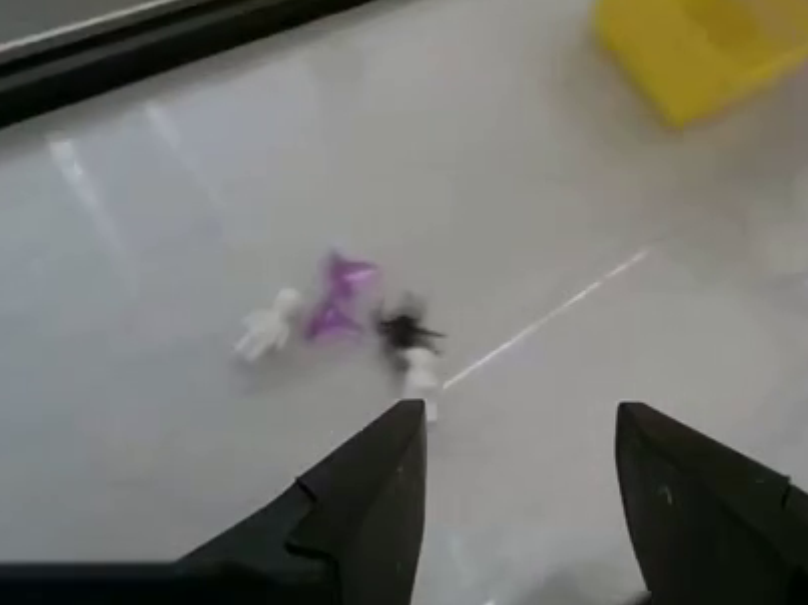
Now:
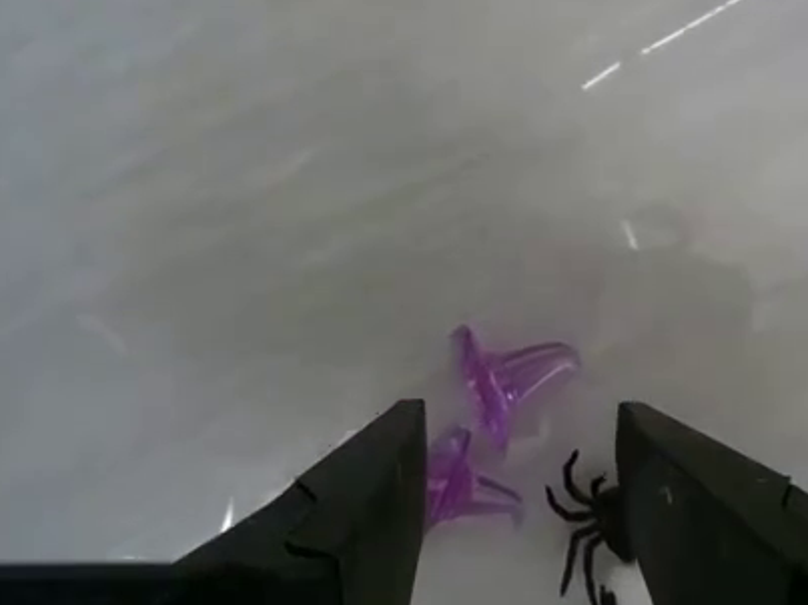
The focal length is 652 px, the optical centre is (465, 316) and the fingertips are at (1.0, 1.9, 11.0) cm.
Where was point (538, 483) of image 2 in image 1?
[367, 321]
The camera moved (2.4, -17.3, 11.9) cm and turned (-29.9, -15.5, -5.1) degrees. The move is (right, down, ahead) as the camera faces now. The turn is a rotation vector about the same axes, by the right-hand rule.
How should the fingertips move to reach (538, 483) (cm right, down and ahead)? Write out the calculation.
Same point in image 1: (367, 321)
Lens distortion: small
Without the rotation = (367, 321) rotated by (29.9, 15.5, 5.1) degrees = (564, -55)
Parallax in y = -55 - 483 = -538 px
Pixels from centre = -55 - 316 = -371 px
Depth = (focal length * move down - pixels from centre * move ahead) / parallax = (652 * (-17.3) - (-371) * 11.9) / (-538) = (-11279.6 - (-4414.9)) / (-538) = -6864.7 / (-538) = 12.8 cm
Right of the camera = (x - centre x) * depth / focal length = (538 - 465) * 12.8 / 652 = 1.4 cm
Down from the camera = (y - centre y) * depth / focal length = (483 - 316) * 12.8 / 652 = 3.3 cm
Offset = (right, down, depth) - fingertips = (1.4, 3.3, 12.8) - (1.0, 1.9, 11.0) = (0.4, 1.4, 1.8) cm
Between the fingers? no
